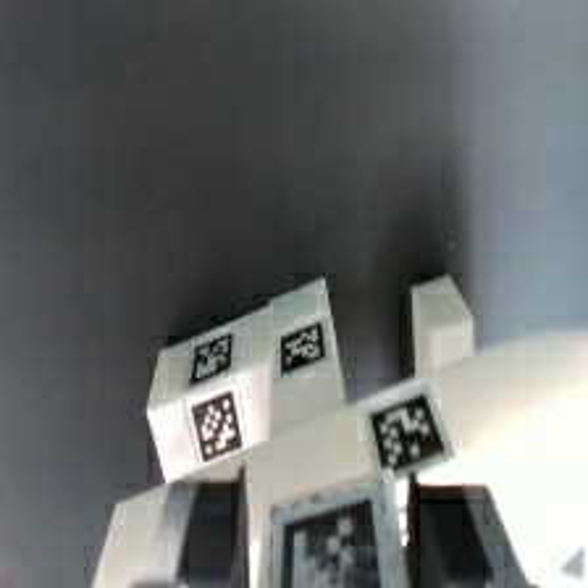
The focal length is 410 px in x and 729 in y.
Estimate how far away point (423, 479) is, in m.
0.13
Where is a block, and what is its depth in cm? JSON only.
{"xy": [308, 368], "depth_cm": 17.9}
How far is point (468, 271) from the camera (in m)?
0.23
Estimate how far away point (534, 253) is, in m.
0.23
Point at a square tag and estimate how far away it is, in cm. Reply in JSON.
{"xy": [211, 358], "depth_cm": 20.8}
